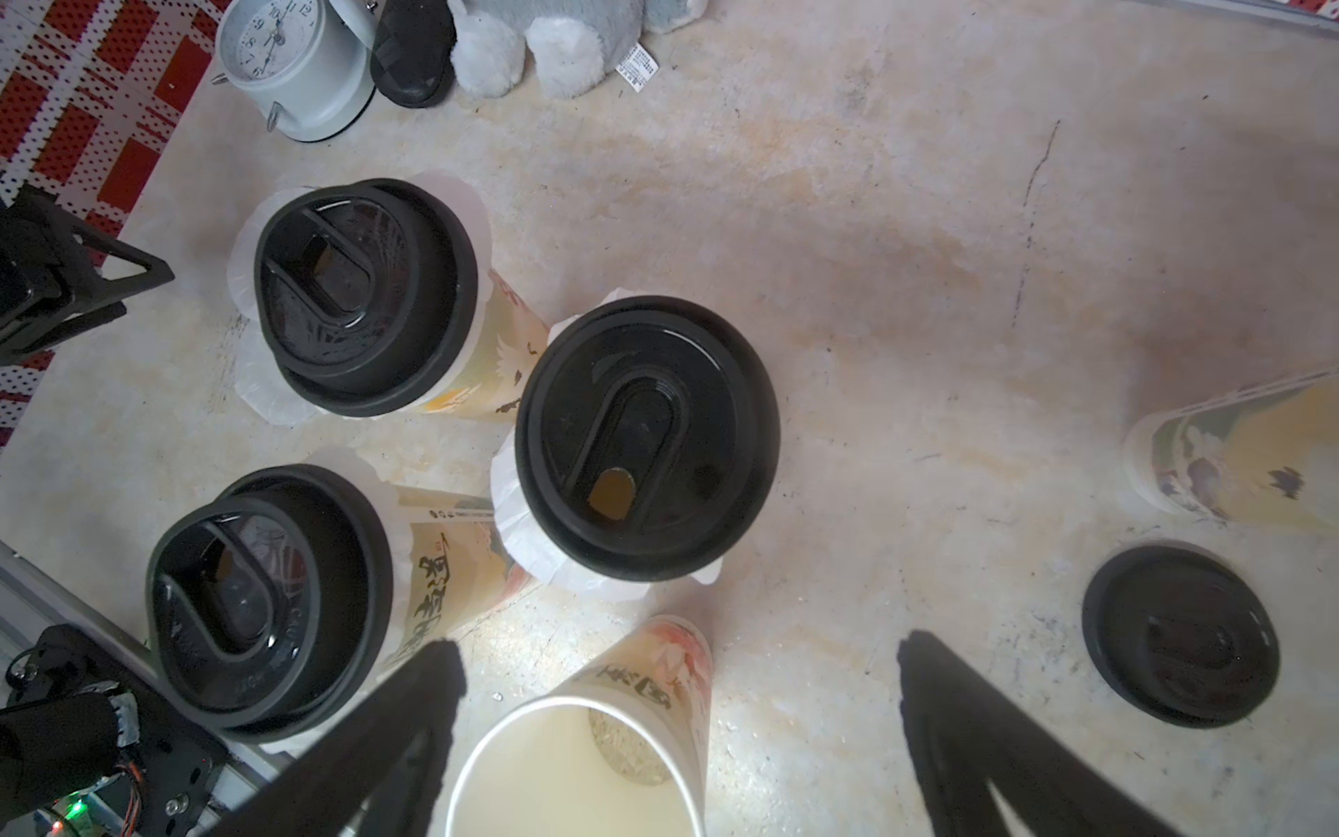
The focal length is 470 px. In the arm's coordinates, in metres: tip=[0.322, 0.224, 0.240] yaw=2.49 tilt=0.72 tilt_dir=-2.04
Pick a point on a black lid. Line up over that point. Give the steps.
Black lid: at (648, 425)
Where the gripper would land: (730, 578)
Offset right in the picture ≈ -0.015 m
Offset up in the picture ≈ 0.058 m
Picture right, in the arm's axes = (cos(yaw), sin(yaw)) = (cos(2.49), sin(2.49)) = (-0.795, 0.606)
Picture up, in the arm's axes = (-sin(yaw), cos(yaw)) = (-0.606, -0.795)
Move = offset right × picture right + offset up × picture up = -0.015 × (-0.795, 0.606) + 0.058 × (-0.606, -0.795) = (-0.023, -0.055) m
Target = tip + move = (0.322, 0.224) + (-0.023, -0.055) = (0.299, 0.169) m
Length of the move = √((-0.023)² + (-0.055)²) = 0.060 m
Lined up already (within 0.02 m)? 0.060 ≥ 0.02, so no
